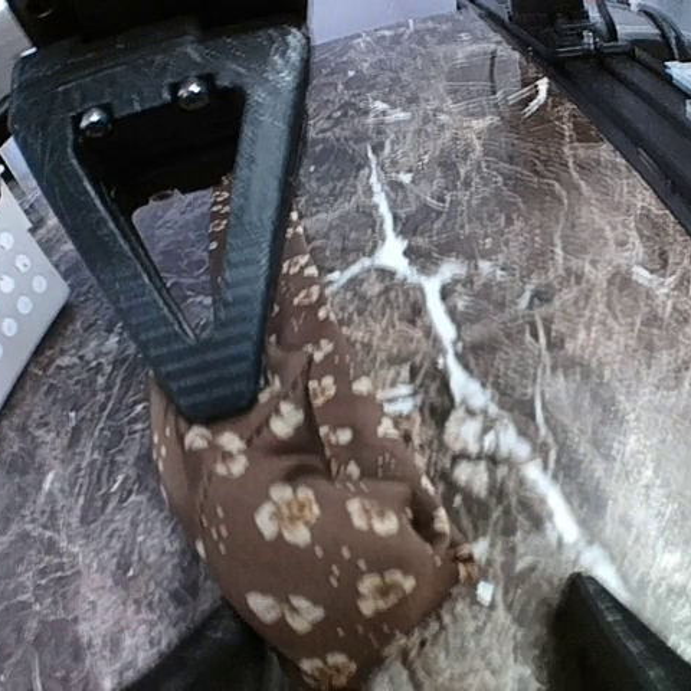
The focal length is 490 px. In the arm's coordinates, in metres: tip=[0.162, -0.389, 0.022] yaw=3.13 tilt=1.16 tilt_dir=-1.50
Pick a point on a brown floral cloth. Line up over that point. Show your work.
Brown floral cloth: at (304, 500)
Where the gripper would land: (416, 609)
Gap right in the picture ~ -0.011 m
Gap up in the picture ~ 0.011 m
Picture right, in the arm's axes = (cos(yaw), sin(yaw)) = (cos(3.13), sin(3.13)) = (-1.000, 0.012)
Picture up, in the arm's axes = (-sin(yaw), cos(yaw)) = (-0.012, -1.000)
Move = gap right * picture right + gap up * picture up = -0.011 * (-1.000, 0.012) + 0.011 * (-0.012, -1.000) = (0.011, -0.011) m
New position = tip + move = (0.162, -0.389) + (0.011, -0.011) = (0.173, -0.400) m
Distance to move = sqrt(0.011**2 + (-0.011)**2) = 0.016 m
Already lined up (within 0.02 m)? 0.016 < 0.02, so yes
